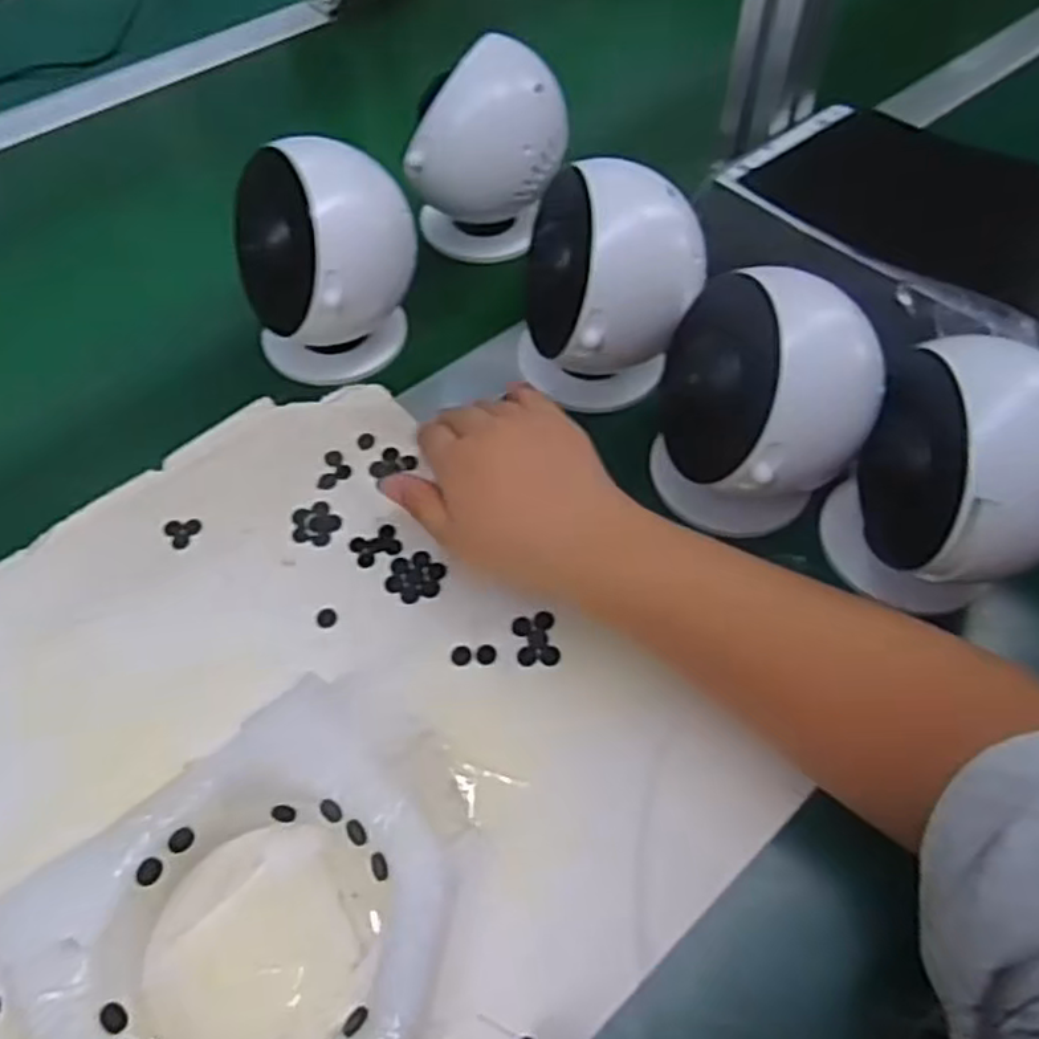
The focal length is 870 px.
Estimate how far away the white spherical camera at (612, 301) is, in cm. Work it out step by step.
Opposite edges: (609, 157), (609, 413)
Real span ≈ 13.8 cm
Span in the image = 413 − 157 = 256 px
Distance from the camera = focal length × real span ÷ span in the image = 870 × 13.8 ÷ 256 = 46.9 cm
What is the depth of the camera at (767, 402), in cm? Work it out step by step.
Opposite edges: (768, 265), (767, 534)
Real span ≈ 12.9 cm
Span in the image = √((768 − 767)² + (534 − 265)²) = 269 px
Distance from the camera = focal length × real span ÷ span in the image = 870 × 12.9 ÷ 269 = 41.7 cm
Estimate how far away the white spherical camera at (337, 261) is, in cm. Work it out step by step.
Opposite edges: (321, 135), (321, 387)
Real span ≈ 14.0 cm
Span in the image = 387 − 135 = 252 px
Distance from the camera = focal length × real span ÷ span in the image = 870 × 14.0 ÷ 252 = 48.3 cm
